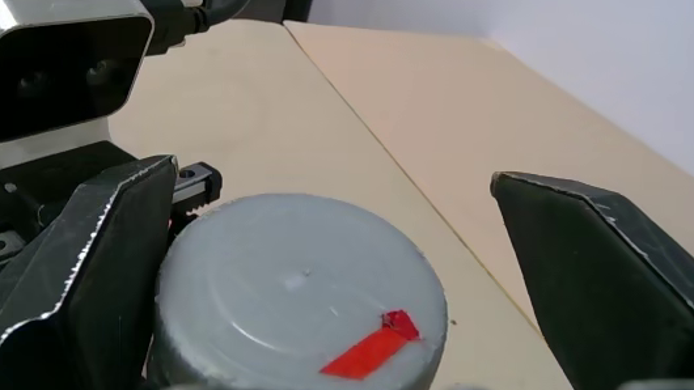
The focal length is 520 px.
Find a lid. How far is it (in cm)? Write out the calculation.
Position in the image: (300, 308)
Edges: (158, 277), (446, 324)
Apparent span = sqrt((446 - 158)^2 + (324 - 277)^2) = 292 px
Physical span ≈ 4.3 cm
Depth = focal length * physical span / apparent span = 520 * 4.3 / 292 = 7.7 cm
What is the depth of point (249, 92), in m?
0.519
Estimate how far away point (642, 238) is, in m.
0.067
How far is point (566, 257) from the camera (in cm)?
7.8
